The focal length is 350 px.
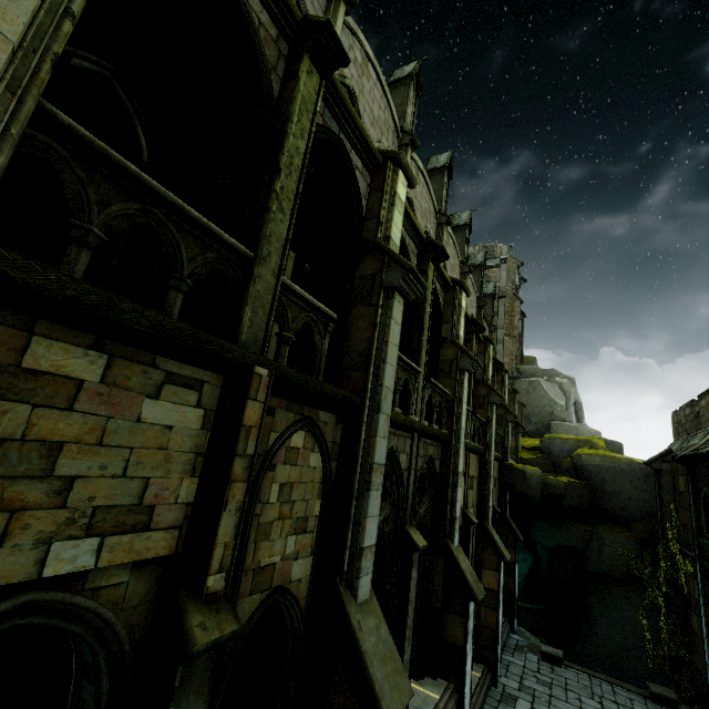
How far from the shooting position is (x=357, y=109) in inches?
517

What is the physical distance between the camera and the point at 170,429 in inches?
137

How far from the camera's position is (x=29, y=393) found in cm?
257

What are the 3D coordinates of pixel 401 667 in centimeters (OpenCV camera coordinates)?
(73, 484, 548)

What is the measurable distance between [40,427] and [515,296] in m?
43.1

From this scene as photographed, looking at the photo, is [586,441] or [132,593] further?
[586,441]

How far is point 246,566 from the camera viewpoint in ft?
14.3

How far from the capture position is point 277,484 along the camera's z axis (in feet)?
15.9

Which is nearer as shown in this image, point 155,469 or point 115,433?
point 115,433

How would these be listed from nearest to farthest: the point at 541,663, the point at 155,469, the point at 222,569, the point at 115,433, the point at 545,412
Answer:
1. the point at 115,433
2. the point at 155,469
3. the point at 222,569
4. the point at 541,663
5. the point at 545,412

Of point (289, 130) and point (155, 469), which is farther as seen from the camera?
point (289, 130)

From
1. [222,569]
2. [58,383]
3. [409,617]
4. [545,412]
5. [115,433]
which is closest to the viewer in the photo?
[58,383]

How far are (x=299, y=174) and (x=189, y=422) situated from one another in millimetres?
3773

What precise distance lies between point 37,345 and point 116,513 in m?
1.54

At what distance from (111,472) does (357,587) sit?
427cm

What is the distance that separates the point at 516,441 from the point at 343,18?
2615 centimetres

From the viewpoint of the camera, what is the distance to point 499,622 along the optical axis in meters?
14.1

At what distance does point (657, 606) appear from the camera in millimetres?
18328

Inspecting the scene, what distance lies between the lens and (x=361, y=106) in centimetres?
1339

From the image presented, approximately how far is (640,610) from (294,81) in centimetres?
2718

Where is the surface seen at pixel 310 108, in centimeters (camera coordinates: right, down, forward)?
(-67, -378, 544)

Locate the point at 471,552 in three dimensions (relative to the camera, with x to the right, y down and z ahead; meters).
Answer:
(4.37, 7.40, 13.27)

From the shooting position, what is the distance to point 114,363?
306 centimetres
